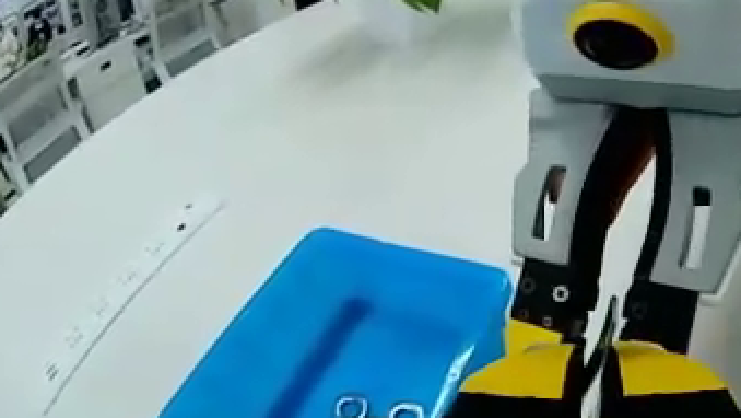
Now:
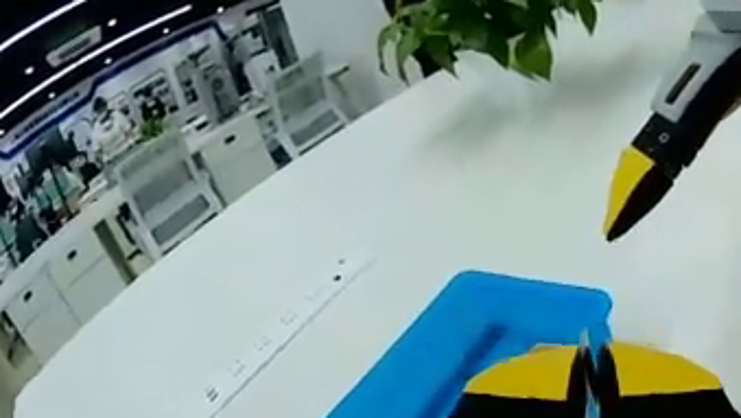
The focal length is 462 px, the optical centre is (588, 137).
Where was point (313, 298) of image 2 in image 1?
[155, 252]
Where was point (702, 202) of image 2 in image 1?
hidden
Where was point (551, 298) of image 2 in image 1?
[427, 274]
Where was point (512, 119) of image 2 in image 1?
[390, 55]
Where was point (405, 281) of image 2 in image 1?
[253, 235]
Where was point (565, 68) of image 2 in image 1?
[455, 4]
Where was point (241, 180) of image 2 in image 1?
[109, 111]
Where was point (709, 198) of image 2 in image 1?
hidden
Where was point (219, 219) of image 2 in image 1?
[78, 153]
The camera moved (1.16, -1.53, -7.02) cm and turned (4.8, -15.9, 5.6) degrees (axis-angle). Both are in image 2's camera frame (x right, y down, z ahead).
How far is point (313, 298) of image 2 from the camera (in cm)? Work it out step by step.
In image 1: (155, 252)
Lens distortion: too large to triangulate
Estimated depth ≈ 40.7 cm
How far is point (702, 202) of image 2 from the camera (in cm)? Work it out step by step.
In image 1: hidden, so can't triangulate
Estimated depth ≈ 41.2 cm
